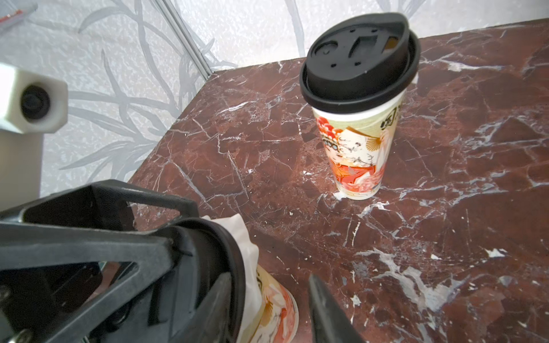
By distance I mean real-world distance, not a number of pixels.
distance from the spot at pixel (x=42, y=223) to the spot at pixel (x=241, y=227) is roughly 115 mm
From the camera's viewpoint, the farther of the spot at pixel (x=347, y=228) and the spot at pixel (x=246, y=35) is the spot at pixel (x=246, y=35).
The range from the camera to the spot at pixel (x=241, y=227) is 134 mm.
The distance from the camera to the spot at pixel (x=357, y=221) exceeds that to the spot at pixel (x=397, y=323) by 64 mm.
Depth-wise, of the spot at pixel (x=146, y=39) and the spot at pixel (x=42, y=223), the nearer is the spot at pixel (x=42, y=223).
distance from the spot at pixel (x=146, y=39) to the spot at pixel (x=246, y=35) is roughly 301 mm
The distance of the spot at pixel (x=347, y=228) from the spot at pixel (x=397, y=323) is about 98 mm.
